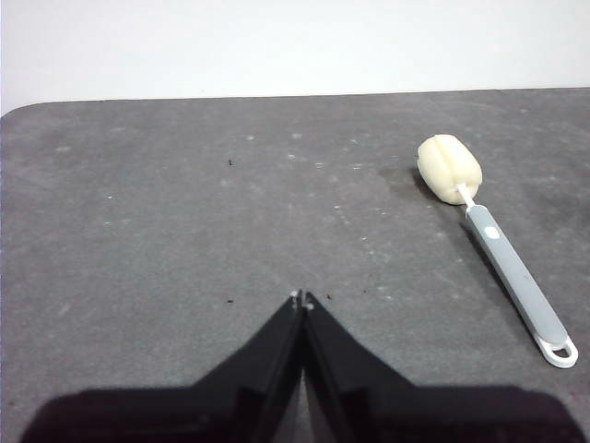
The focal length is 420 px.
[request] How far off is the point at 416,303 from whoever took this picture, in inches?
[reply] 12.0 in
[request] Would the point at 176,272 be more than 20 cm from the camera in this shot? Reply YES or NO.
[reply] YES
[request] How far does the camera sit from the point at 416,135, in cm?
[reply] 59.6 cm
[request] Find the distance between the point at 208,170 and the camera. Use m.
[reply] 0.487 m
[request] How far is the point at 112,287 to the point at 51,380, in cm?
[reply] 8.2 cm
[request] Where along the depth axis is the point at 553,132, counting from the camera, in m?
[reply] 0.612 m
